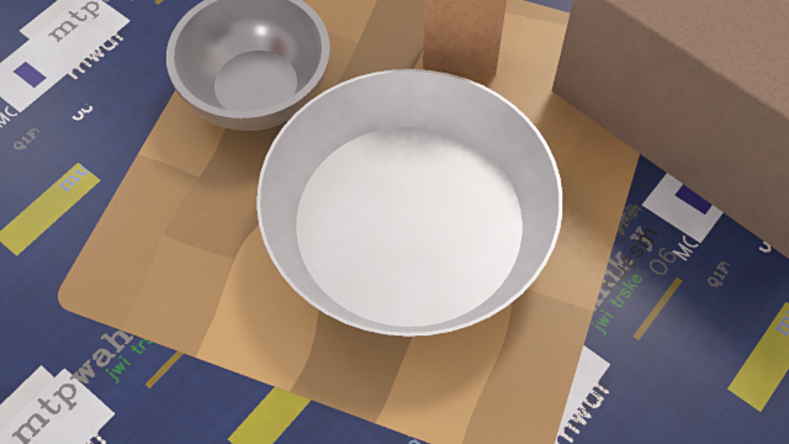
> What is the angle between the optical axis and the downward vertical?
28°.
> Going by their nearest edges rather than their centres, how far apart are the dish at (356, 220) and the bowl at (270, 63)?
0.2 in.
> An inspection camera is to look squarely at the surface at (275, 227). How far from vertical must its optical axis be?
64°.
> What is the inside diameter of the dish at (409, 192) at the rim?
5.8 in.
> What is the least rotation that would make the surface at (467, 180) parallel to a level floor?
0°.
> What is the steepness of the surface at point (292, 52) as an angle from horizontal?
40°.
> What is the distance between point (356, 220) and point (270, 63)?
4.5 in.
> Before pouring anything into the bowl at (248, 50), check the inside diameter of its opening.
3.1 in.
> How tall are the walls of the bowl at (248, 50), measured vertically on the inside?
1.2 in.
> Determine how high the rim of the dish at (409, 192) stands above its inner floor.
1.2 in.
